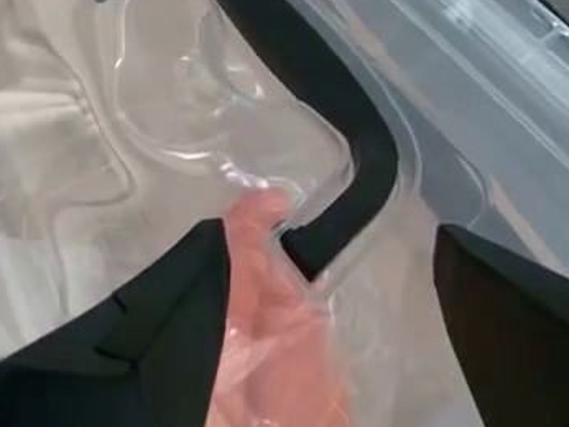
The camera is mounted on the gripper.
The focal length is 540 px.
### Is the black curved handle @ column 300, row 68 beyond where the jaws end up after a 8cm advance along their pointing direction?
Yep

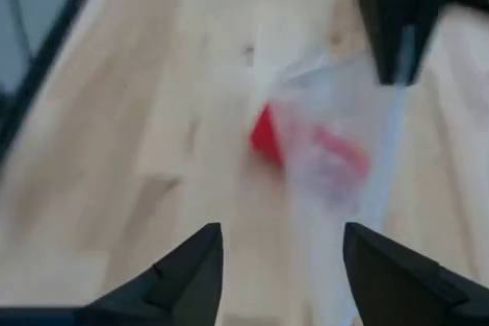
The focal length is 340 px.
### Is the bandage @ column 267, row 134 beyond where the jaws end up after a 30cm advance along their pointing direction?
Nope

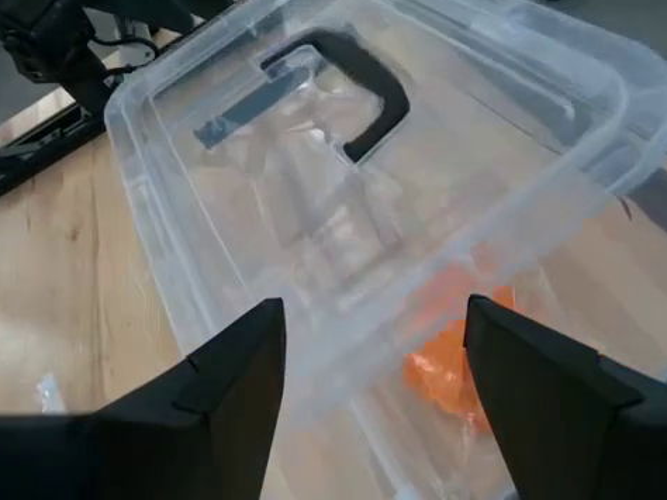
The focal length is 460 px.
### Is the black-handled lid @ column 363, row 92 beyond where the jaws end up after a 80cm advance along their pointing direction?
Nope

